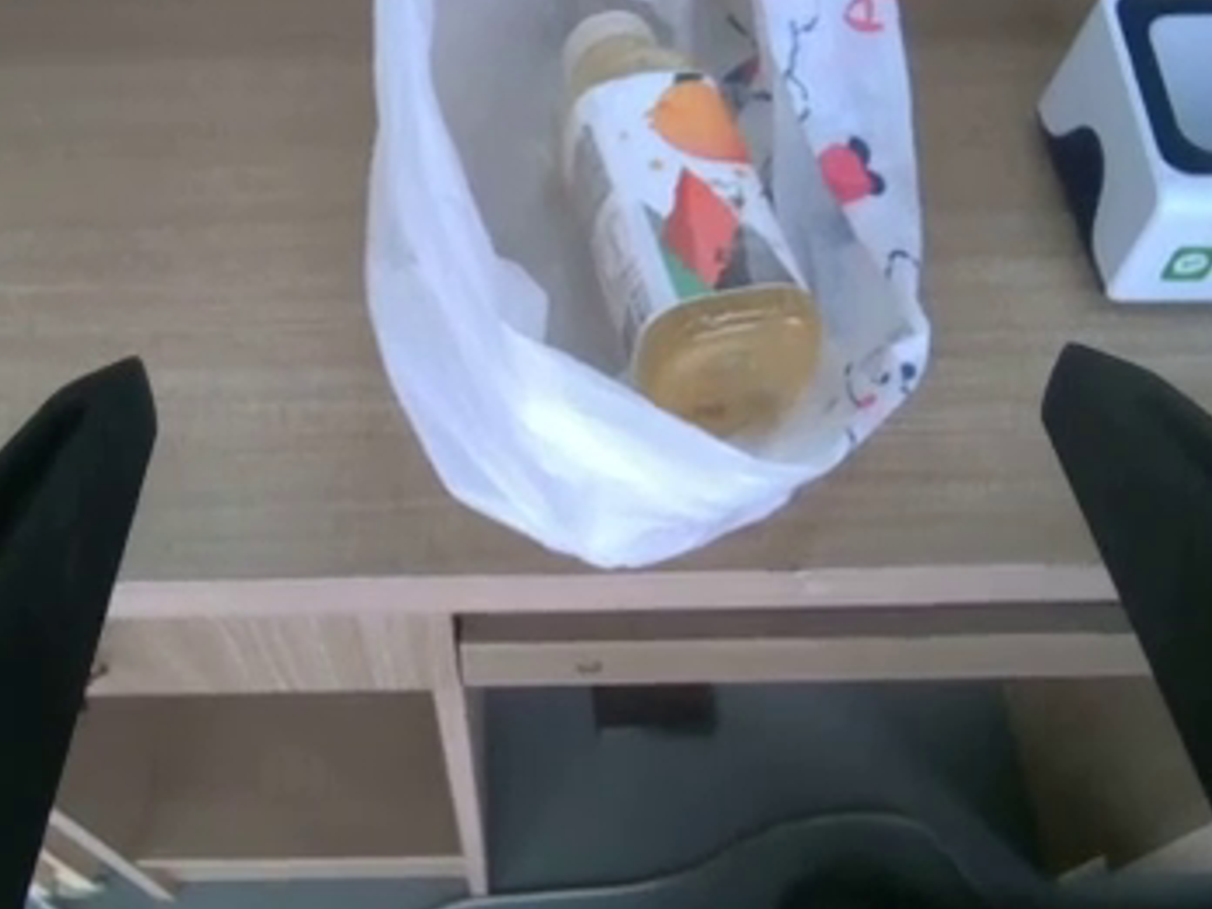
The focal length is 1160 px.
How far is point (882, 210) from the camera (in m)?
0.406
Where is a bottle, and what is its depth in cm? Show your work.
Position in the image: (715, 315)
Endpoints: (592, 254), (764, 195)
Size in the image = √((764 - 592)² + (254 - 195)²) = 182 px
Actual size ≈ 6.3 cm
Distance from the camera = focal length · actual size / size in the image = 1160 · 6.3 / 182 = 40.2 cm
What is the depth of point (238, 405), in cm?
43.0
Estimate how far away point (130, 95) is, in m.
0.523
